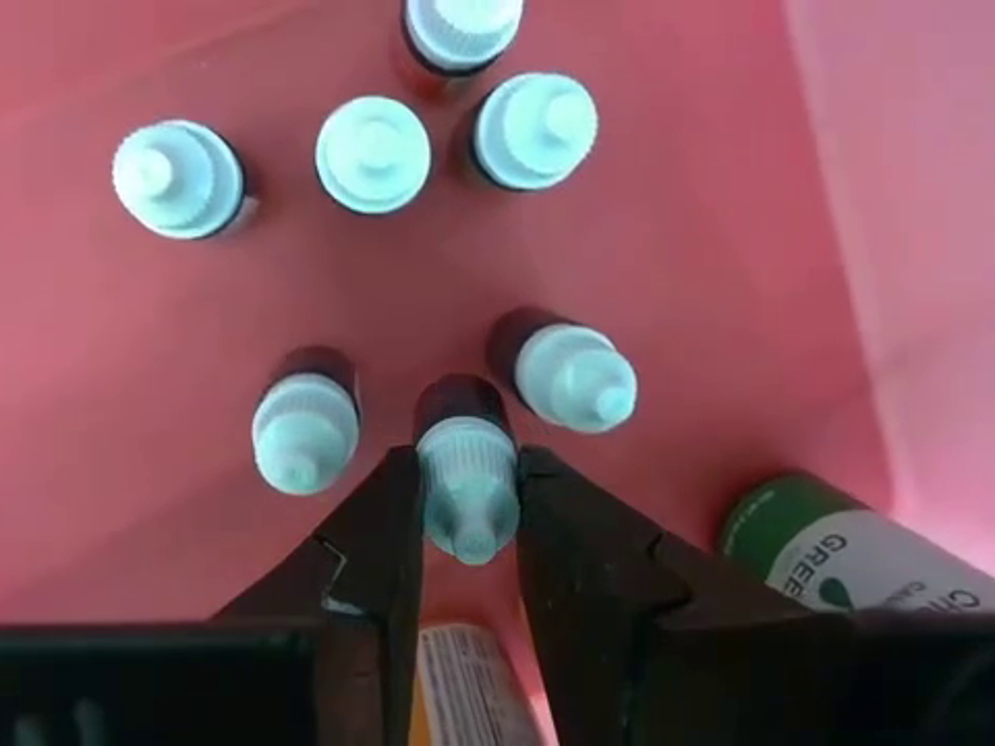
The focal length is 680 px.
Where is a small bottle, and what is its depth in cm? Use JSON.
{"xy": [181, 175], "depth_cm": 9.2}
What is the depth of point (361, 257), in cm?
14.1
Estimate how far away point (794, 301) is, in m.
0.153
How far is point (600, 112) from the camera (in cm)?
13.9
